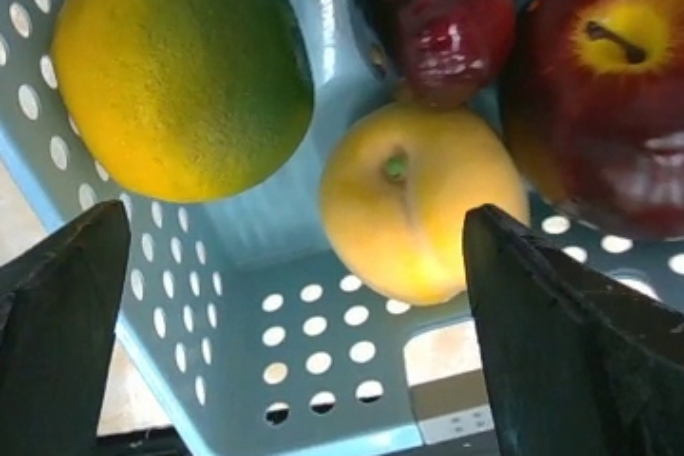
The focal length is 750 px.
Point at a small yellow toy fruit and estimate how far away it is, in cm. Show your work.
Location: (420, 200)
Opposite edges: (350, 271), (486, 122)
Size in pixels = sqrt((486 - 350)^2 + (271 - 122)^2) = 202 px
Real size ≈ 5.9 cm
Depth = focal length * real size / size in pixels = 750 * 5.9 / 202 = 21.9 cm
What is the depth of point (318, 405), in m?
0.23
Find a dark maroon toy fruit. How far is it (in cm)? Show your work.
Location: (439, 4)
Opposite edges: (358, 12), (513, 12)
Size in pixels = 513 - 358 = 155 px
Real size ≈ 4.1 cm
Depth = focal length * real size / size in pixels = 750 * 4.1 / 155 = 19.8 cm
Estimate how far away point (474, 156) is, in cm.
20.8
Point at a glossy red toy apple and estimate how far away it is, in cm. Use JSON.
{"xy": [648, 94], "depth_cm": 18.3}
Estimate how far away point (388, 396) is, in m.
0.22
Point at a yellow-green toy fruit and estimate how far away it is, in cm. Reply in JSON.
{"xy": [179, 52], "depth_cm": 16.4}
